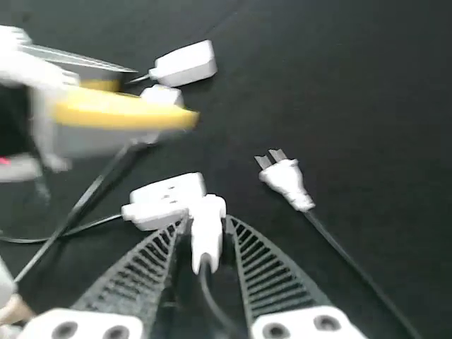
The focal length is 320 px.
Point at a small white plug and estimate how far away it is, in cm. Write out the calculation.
Position in the image: (281, 176)
Edge pixels: (270, 187), (301, 175)
Apparent size = √((301 - 270)² + (187 - 175)²) = 33 px
Physical size ≈ 2.4 cm
Distance = focal length · physical size / apparent size = 320 · 2.4 / 33 = 23.3 cm
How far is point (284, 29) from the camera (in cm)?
31.6
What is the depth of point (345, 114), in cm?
25.5
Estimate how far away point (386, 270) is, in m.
0.193
